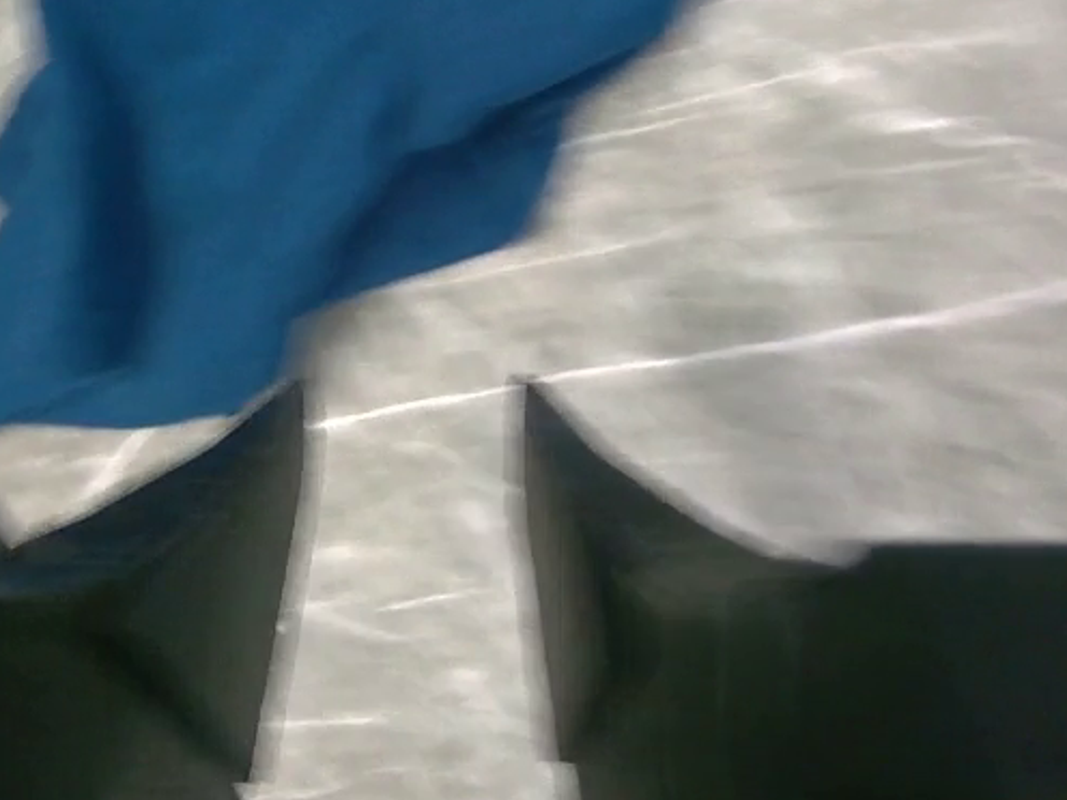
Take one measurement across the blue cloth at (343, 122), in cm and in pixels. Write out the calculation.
Real size ≈ 17.2 cm
Opposite edges: (42, 30), (544, 184)
Apparent size = sqrt((544 - 42)^2 + (184 - 30)^2) = 525 px
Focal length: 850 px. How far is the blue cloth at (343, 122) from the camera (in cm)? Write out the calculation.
Distance = focal length * real size / apparent size = 850 * 17.2 / 525 = 27.8 cm
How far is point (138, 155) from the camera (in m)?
0.283
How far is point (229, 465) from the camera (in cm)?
10.2
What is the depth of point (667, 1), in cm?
24.3
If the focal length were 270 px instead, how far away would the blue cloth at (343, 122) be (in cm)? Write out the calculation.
Distance = focal length * real size / apparent size = 270 * 17.2 / 525 = 8.8 cm
